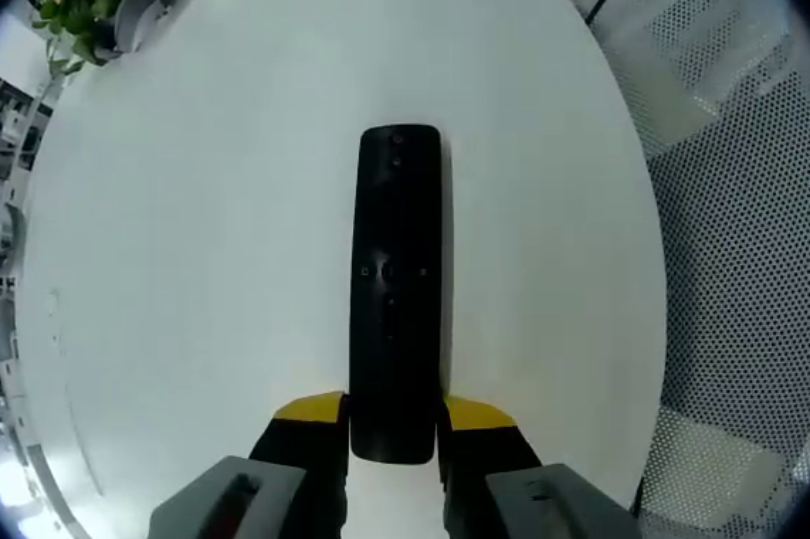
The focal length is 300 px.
estimated width of the long black remote control - 35 millimetres.
